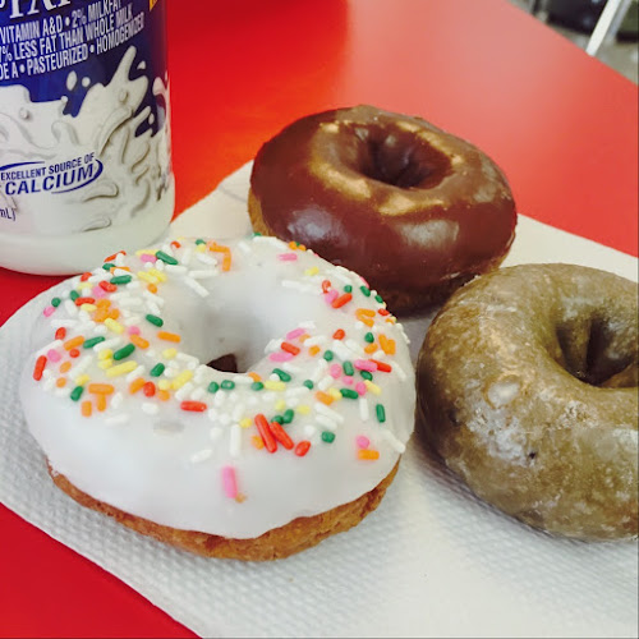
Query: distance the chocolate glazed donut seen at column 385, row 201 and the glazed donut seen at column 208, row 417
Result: 3.9 inches
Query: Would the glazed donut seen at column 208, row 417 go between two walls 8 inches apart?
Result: Yes
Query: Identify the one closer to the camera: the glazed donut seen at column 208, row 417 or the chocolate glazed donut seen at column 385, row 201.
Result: The glazed donut
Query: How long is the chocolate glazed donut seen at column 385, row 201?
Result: 3.1 inches
